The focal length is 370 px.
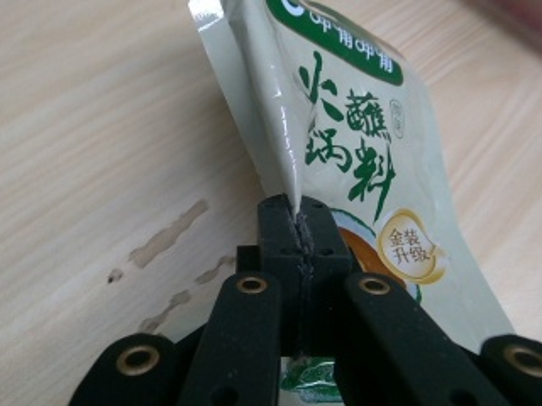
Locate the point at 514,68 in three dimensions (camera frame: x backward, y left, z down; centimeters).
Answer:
(-21.5, -14.0, -7.8)

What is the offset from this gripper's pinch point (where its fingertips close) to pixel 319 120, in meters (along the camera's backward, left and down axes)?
(-0.009, -0.011, -0.035)

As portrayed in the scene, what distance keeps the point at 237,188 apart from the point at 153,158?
0.041 metres

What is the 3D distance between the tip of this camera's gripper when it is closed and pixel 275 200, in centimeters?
0.9

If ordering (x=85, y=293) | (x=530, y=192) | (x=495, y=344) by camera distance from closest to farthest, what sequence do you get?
1. (x=495, y=344)
2. (x=85, y=293)
3. (x=530, y=192)

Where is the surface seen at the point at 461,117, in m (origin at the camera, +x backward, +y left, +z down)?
(-0.196, -0.100, -0.045)

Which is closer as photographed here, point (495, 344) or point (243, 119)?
point (495, 344)

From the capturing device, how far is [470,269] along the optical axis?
160 millimetres

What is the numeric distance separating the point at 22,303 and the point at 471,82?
242 millimetres

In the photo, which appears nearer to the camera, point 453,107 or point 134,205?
point 134,205

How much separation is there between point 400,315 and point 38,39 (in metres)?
0.217

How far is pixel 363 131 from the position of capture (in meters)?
0.135

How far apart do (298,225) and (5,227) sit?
0.126 m

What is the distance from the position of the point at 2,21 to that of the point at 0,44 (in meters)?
0.018

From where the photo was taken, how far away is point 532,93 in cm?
20.9

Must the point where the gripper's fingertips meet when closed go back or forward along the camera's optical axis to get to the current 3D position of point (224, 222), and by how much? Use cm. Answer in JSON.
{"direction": "forward", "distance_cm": 4.2}

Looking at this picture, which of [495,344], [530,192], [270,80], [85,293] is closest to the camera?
[495,344]

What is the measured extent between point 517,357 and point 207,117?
152 millimetres

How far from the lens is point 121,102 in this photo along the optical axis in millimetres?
176

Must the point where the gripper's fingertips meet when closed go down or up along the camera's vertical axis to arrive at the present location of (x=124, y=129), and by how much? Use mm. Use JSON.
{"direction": "up", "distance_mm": 42}

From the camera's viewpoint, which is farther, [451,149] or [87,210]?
[451,149]

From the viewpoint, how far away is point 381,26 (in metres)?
0.217

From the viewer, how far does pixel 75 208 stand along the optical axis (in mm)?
151

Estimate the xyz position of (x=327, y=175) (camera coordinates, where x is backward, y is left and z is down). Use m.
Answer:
(-0.122, -0.019, -0.009)

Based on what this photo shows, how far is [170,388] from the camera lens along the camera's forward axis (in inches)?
2.06

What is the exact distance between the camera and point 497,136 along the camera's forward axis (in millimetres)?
193

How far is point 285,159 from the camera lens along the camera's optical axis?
0.337ft
